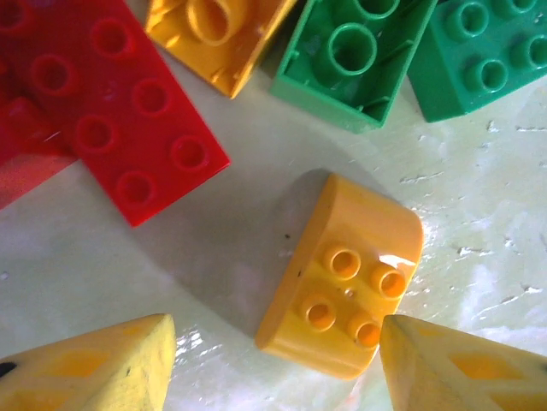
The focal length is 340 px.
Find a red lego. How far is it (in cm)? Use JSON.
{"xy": [84, 59], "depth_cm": 7.9}
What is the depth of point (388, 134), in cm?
11.4
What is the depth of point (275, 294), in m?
0.11
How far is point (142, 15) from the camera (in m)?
0.10
